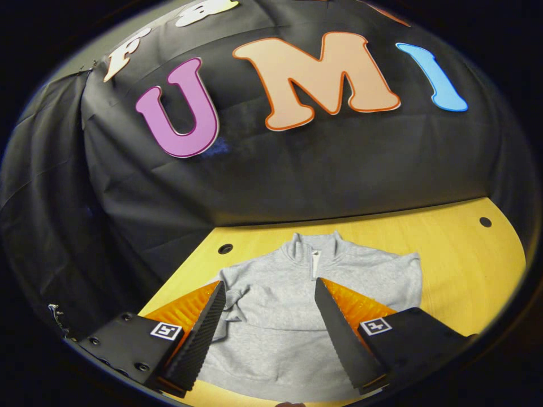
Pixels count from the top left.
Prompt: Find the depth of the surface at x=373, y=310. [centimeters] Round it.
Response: about 8 cm

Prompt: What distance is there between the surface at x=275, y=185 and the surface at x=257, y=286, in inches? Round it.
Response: about 13 in

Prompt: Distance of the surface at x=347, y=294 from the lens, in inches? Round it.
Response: about 4 in

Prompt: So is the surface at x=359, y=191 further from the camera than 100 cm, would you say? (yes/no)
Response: no

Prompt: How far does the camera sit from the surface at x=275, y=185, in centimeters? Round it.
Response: about 54 cm

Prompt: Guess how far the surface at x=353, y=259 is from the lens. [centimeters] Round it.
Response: about 37 cm

